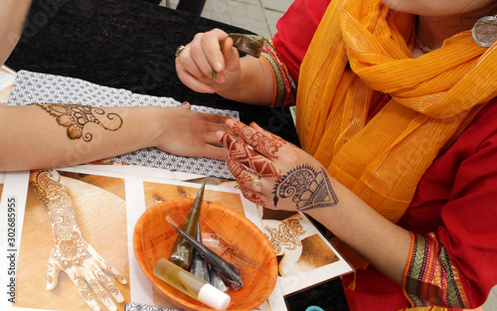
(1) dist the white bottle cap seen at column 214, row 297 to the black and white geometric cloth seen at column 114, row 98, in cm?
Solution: ~42.4 cm.
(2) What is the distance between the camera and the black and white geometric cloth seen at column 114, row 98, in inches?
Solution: ~39.2 in.
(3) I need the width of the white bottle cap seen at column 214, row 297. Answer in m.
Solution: ~0.022 m.
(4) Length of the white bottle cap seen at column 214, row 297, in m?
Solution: ~0.037 m.
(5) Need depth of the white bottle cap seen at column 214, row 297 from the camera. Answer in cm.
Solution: ~70.6 cm.
